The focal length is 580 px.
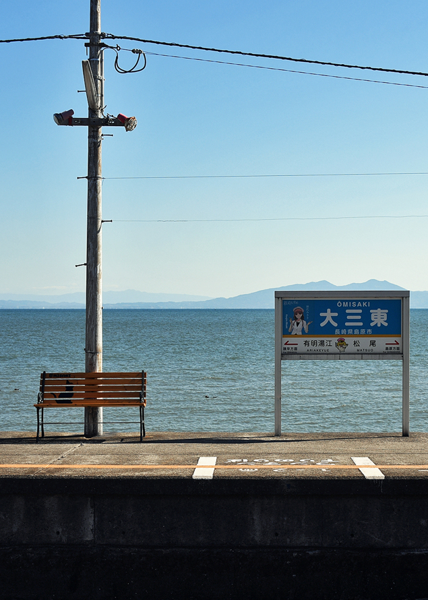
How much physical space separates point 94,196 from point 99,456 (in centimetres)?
446

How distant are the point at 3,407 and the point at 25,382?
301 inches

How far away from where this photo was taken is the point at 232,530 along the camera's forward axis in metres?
6.09

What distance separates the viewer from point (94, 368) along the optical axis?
31.3 ft

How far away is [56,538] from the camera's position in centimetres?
614

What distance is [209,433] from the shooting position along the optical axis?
31.1 feet

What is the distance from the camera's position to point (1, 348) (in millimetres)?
54846

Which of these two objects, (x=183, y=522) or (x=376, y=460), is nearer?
(x=183, y=522)

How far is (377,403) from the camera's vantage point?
23066 mm

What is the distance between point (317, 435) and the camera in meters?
9.17

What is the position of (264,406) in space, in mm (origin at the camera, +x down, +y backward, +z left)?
(4105, -22338, -1952)

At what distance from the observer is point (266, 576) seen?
6052 mm

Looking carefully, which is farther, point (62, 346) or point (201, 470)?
point (62, 346)

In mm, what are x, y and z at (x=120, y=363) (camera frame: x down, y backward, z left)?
(4468, -40985, 6624)

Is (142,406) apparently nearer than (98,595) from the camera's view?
No

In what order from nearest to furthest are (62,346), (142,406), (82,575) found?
(82,575) < (142,406) < (62,346)

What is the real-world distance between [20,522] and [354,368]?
110 feet

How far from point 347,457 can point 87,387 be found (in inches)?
157

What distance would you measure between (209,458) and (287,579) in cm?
176

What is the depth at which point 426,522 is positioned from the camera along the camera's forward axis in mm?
6093

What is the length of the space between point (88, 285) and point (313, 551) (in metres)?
5.68

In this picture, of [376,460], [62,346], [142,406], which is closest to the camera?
[376,460]

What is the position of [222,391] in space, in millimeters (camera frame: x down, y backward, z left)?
(4160, -26324, -399)
